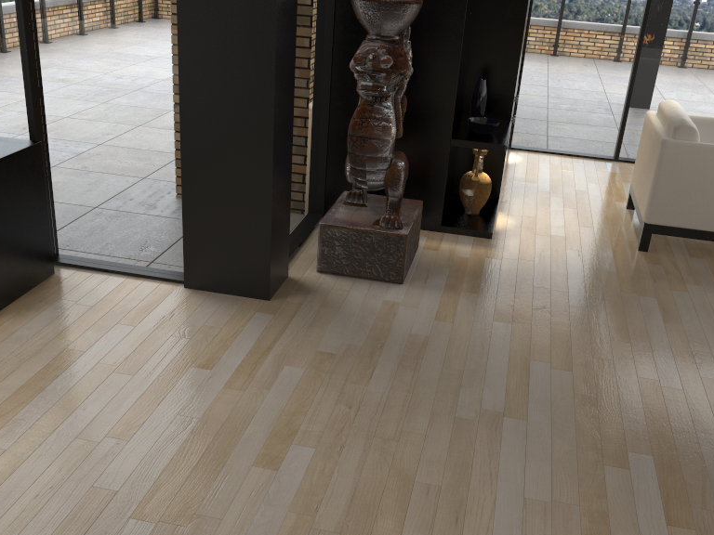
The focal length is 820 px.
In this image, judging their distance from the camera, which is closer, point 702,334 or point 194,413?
point 194,413

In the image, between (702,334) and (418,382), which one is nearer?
(418,382)

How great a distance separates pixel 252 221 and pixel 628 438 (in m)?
2.10

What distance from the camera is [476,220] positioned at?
5717mm

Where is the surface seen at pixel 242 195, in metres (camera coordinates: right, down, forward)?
(-0.58, -0.36, 4.20)

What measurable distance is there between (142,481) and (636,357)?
2.47m

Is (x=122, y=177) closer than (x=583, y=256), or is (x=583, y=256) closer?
(x=122, y=177)

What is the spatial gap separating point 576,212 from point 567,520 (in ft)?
12.1

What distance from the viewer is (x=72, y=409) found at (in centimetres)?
330

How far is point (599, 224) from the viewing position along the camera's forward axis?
5.96 meters

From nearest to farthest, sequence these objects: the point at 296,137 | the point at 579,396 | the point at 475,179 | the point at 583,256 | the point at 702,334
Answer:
the point at 579,396, the point at 702,334, the point at 296,137, the point at 583,256, the point at 475,179

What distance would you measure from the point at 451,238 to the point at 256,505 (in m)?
3.01

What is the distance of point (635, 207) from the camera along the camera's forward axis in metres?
5.91

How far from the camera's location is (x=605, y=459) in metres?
3.23

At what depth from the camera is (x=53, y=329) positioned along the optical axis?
3.93 metres

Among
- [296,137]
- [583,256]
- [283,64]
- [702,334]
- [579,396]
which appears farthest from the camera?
[583,256]

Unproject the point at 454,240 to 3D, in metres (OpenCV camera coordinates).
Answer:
(0.64, -0.18, 5.46)

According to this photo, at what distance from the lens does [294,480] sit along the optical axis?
297 centimetres

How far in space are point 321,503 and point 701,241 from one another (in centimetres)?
396

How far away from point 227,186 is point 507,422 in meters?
1.84

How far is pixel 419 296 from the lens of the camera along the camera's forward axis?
4.57 m

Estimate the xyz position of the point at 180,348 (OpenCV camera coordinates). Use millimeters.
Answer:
(-829, 383, 3834)

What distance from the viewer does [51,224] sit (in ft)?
15.2
